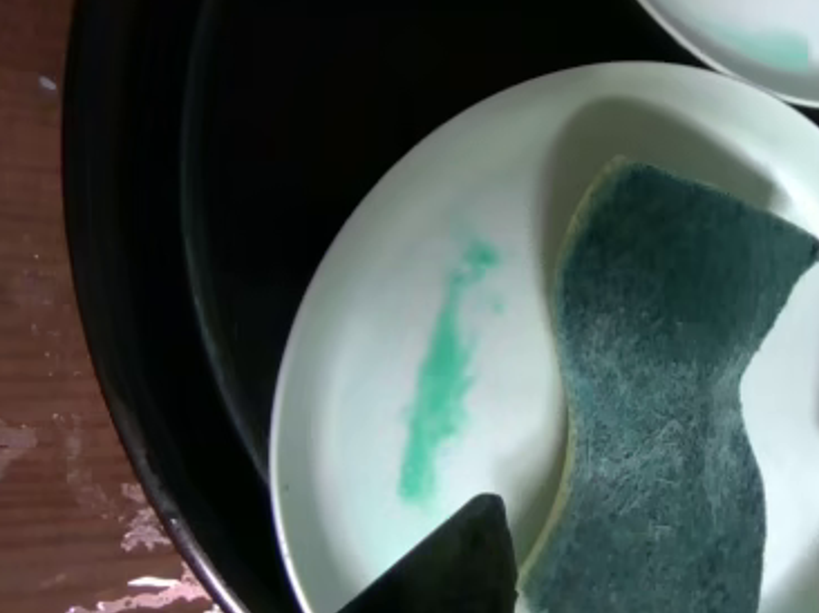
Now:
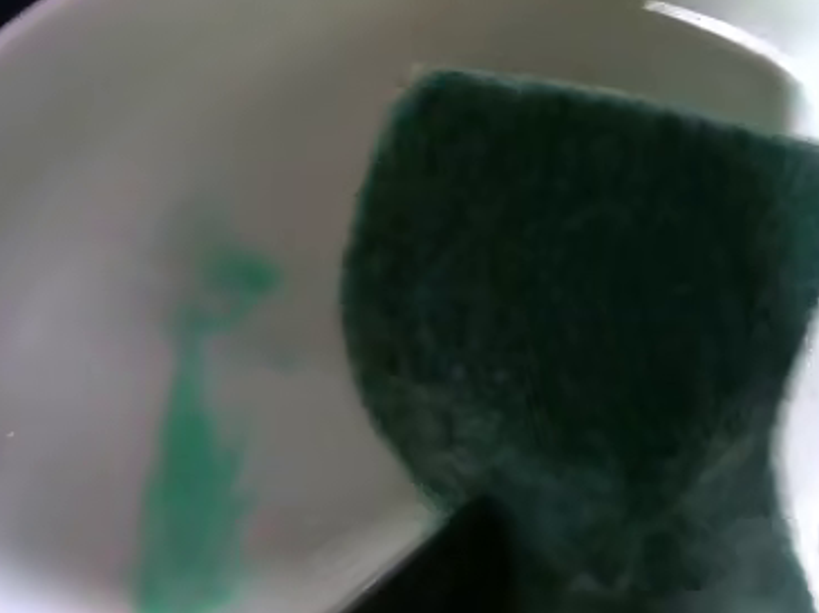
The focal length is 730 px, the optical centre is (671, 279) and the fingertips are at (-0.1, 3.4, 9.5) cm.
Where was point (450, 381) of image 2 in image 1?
[615, 314]
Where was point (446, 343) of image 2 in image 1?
[618, 295]
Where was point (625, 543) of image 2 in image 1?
[695, 405]
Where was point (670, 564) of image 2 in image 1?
[707, 420]
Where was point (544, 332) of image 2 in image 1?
[670, 296]
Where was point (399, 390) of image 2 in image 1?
[584, 316]
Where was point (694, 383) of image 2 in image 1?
[728, 334]
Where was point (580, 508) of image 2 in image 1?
[674, 385]
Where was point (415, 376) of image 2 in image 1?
[596, 310]
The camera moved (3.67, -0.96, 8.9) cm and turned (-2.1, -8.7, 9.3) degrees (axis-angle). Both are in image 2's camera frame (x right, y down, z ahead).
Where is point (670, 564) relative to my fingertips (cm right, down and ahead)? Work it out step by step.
In image 1: (707, 420)
Lens distortion: small
Without the rotation = (707, 420) rotated by (2.1, 8.7, -9.3) degrees = (839, 378)
Disparity in y = 378 - 564 = -186 px
Pixels from centre = 378 - 279 = 99 px
Depth = (focal length * move down - pixels from centre * move ahead) / disparity = (730 * (-0.96) - 99 * 8.9) / (-186) = (-700.8 - 881.1) / (-186) = -1581.9 / (-186) = 8.5 cm
Right of the camera = (x - centre x) * depth / focal length = (670 - 671) * 8.5 / 730 = 0.0 cm
Down from the camera = (y - centre y) * depth / focal length = (564 - 279) * 8.5 / 730 = 3.3 cm
Offset = (right, down, depth) - fingertips = (0.0, 3.3, 8.5) - (-0.1, 3.4, 9.5) = (0.1, -0.1, -1.0) cm
Between the fingers? yes
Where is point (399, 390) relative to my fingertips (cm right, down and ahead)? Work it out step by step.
In image 1: (584, 316)
Lens distortion: small
Without the rotation = (584, 316) rotated by (2.1, 8.7, -9.3) degrees = (700, 294)
Disparity in x = 700 - 399 = 301 px
Pixels from centre = 700 - 671 = 29 px
Depth = (focal length * move right - pixels from centre * move ahead) / disparity = (730 * 3.67 - 29 * 8.9) / 301 = (2679.1 - 258.1) / 301 = 2421 / 301 = 8.0 cm
Right of the camera = (x - centre x) * depth / focal length = (399 - 671) * 8.0 / 730 = -3.0 cm
Down from the camera = (y - centre y) * depth / focal length = (390 - 279) * 8.0 / 730 = 1.2 cm
Offset = (right, down, depth) - fingertips = (-3.0, 1.2, 8.0) - (-0.1, 3.4, 9.5) = (-2.9, -2.2, -1.5) cm
Between the fingers? no
